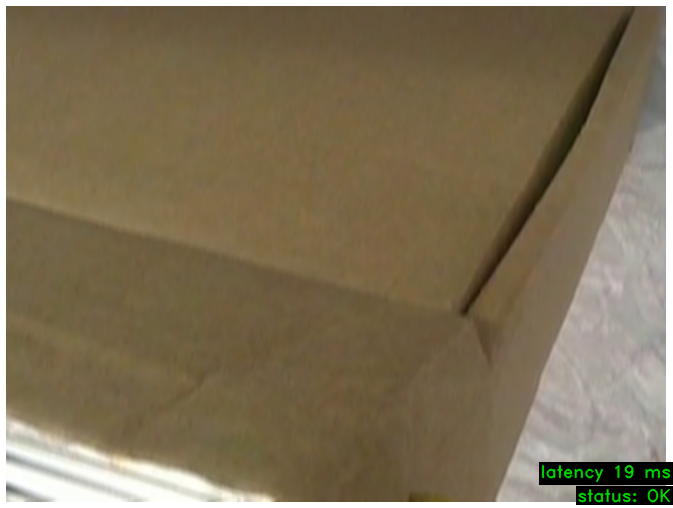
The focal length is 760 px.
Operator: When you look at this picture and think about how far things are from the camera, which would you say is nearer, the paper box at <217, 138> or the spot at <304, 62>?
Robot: the paper box at <217, 138>
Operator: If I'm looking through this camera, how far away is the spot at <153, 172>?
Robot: 147 mm
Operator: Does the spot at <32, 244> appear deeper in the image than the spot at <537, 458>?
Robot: no
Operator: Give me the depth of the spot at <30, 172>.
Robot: 149 mm
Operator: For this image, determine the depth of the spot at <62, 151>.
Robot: 155 mm
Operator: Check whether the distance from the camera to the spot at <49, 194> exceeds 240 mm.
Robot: no
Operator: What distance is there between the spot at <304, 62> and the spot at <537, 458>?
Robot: 202 mm
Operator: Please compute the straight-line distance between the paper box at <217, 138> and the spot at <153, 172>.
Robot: 17 mm
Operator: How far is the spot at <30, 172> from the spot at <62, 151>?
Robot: 9 mm
